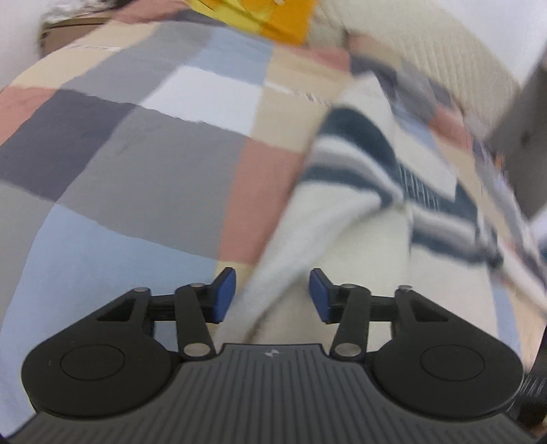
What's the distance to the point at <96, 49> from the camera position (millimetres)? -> 375
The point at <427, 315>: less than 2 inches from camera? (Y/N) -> N
